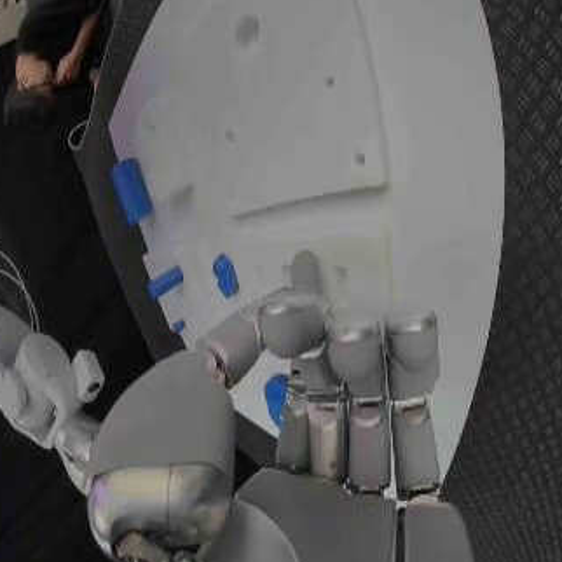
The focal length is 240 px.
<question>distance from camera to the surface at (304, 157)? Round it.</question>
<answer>11 centimeters</answer>
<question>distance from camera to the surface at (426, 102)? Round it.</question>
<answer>8 centimeters</answer>
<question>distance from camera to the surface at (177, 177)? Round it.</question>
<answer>17 centimeters</answer>
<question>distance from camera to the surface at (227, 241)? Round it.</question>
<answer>18 centimeters</answer>
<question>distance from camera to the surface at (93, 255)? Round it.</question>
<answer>56 centimeters</answer>
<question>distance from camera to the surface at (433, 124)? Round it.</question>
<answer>8 centimeters</answer>
